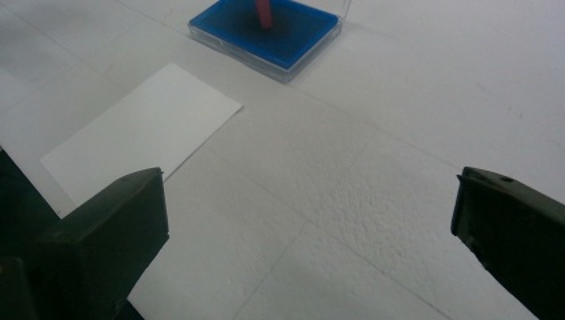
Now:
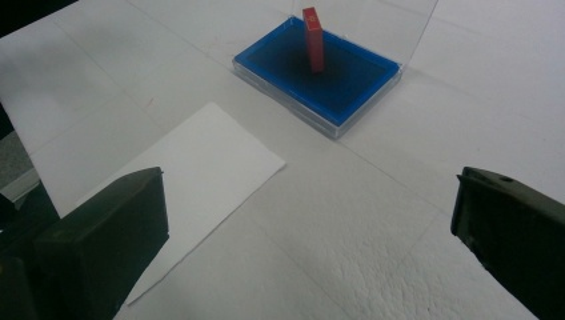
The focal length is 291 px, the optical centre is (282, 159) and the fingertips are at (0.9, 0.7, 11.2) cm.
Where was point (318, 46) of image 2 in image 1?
[266, 7]
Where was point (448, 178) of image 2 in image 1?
[383, 104]
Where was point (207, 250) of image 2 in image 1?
[175, 182]
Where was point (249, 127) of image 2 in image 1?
[208, 80]
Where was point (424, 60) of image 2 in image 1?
[360, 15]
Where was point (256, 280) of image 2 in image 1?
[221, 200]
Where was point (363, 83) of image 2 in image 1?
[307, 34]
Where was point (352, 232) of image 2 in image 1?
[304, 153]
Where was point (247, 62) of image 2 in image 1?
[202, 24]
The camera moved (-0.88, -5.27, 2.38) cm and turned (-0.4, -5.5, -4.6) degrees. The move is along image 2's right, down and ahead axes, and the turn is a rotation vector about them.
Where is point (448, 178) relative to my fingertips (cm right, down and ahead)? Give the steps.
In image 1: (383, 104)
Lens distortion: small
Without the rotation = (383, 104) rotated by (0.4, 5.5, 4.6) degrees = (420, 109)
Shift in y = 109 - 178 = -69 px
Pixels from centre = 109 - 159 = -50 px
Depth = (focal length * move down - pixels from centre * move ahead) / shift = (291 * (-5.27) - (-50) * 2.38) / (-69) = (-1533.57 - (-119)) / (-69) = -1414.57 / (-69) = 20.5 cm
Right of the camera ~ 11.9 cm
Down from the camera ~ 1.3 cm
Offset = (right, down, depth) - fingertips = (11.9, 1.3, 20.5) - (0.9, 0.7, 11.2) = (11.0, 0.6, 9.3) cm
Would closing now pinch that exact spot? no
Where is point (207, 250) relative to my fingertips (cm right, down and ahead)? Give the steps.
In image 1: (175, 182)
Lens distortion: small
Without the rotation = (175, 182) rotated by (0.4, 5.5, 4.6) degrees = (204, 172)
Shift in y = 172 - 250 = -78 px
Pixels from centre = 172 - 159 = 13 px
Depth = (focal length * move down - pixels from centre * move ahead) / shift = (291 * (-5.27) - 13 * 2.38) / (-78) = (-1533.57 - 30.94) / (-78) = -1564.51 / (-78) = 20.1 cm
Right of the camera = (x - centre x) * depth / focal length = (207 - 282) * 20.1 / 291 = -5.2 cm
Down from the camera = (y - centre y) * depth / focal length = (250 - 159) * 20.1 / 291 = 6.3 cm
Offset = (right, down, depth) - fingertips = (-5.2, 6.3, 20.1) - (0.9, 0.7, 11.2) = (-6.1, 5.6, 8.9) cm
Would closing now pinch that exact spot? no
